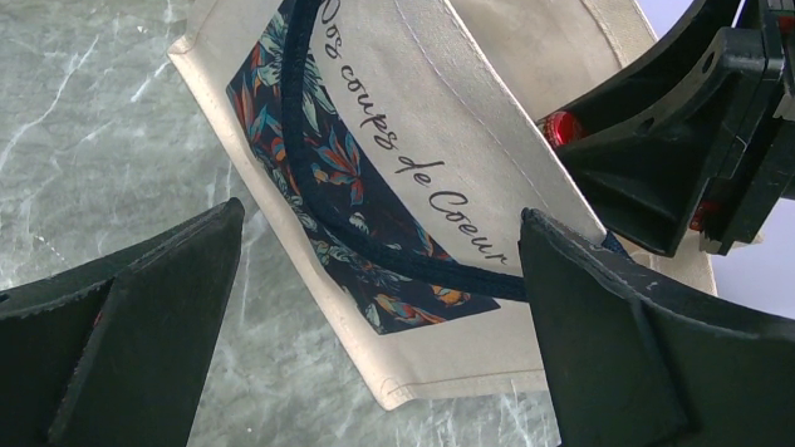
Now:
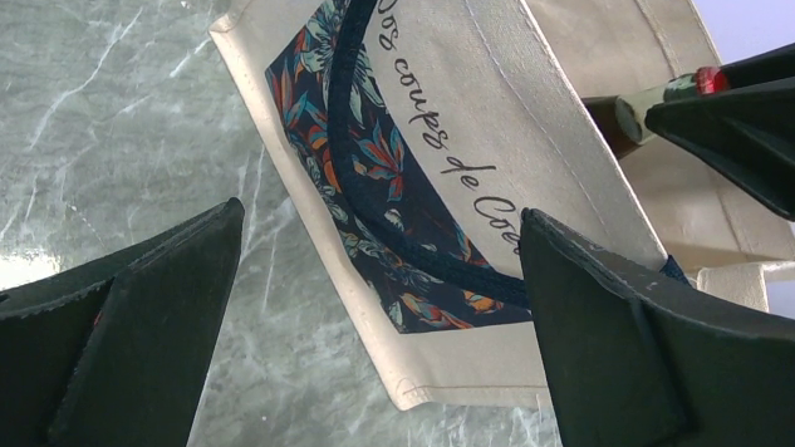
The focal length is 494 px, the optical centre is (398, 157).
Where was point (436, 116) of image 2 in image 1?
[384, 118]
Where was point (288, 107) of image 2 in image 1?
[250, 122]
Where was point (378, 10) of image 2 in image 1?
[322, 21]
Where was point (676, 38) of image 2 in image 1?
[617, 25]
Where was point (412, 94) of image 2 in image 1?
[360, 99]
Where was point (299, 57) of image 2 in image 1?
[256, 72]
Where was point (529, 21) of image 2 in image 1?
[455, 21]
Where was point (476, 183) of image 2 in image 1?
[428, 180]
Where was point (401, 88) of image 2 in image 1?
[349, 94]
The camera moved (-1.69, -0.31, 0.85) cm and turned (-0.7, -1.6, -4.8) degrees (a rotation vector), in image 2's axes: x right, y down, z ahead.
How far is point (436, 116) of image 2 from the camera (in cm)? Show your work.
Same point in image 1: (384, 118)
Lens distortion: small
Without the rotation = (384, 118) rotated by (0.7, 1.6, 4.8) degrees = (401, 111)
Disparity in x = 401 - 436 = -35 px
Pixels from centre = 401 - 398 = 3 px
Depth = (focal length × move right - pixels from centre × move ahead) / disparity = (494 × (-1.69) - 3 × 0.85) / (-35) = (-834.86 - 2.55) / (-35) = -837.41 / (-35) = 23.9 cm
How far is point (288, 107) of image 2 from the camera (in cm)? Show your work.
Same point in image 1: (250, 122)
Lens distortion: small
Without the rotation = (250, 122) rotated by (0.7, 1.6, 4.8) degrees = (268, 105)
Disparity in x = 268 - 288 = -20 px
Pixels from centre = 268 - 398 = -130 px
Depth = (focal length × move right - pixels from centre × move ahead) / disparity = (494 × (-1.69) - (-130) × 0.85) / (-20) = (-834.86 - (-110.5)) / (-20) = -724.36 / (-20) = 36.2 cm
